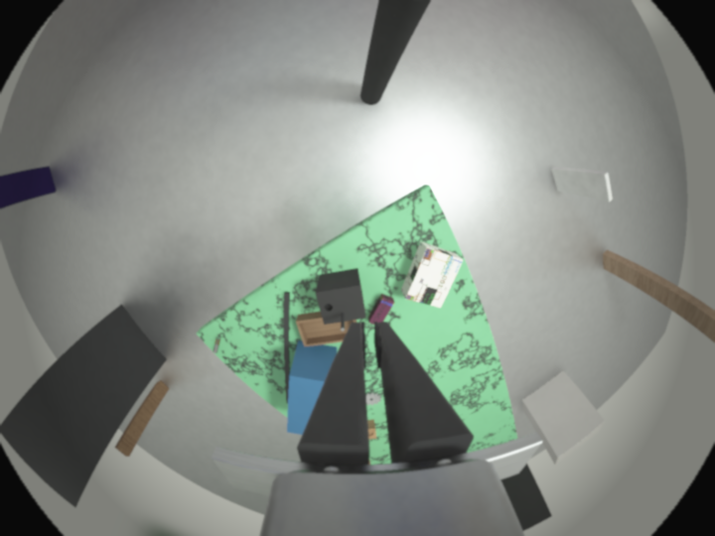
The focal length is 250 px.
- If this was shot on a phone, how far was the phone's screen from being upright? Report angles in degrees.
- Around 69°
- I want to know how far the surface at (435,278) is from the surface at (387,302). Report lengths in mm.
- Around 88 mm
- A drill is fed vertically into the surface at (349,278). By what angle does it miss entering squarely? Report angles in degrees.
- Around 90°
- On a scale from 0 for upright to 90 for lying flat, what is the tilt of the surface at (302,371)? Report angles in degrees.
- Around 0°
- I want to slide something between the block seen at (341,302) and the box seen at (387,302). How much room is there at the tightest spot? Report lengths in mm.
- Around 25 mm
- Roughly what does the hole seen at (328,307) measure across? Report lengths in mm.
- Around 12 mm
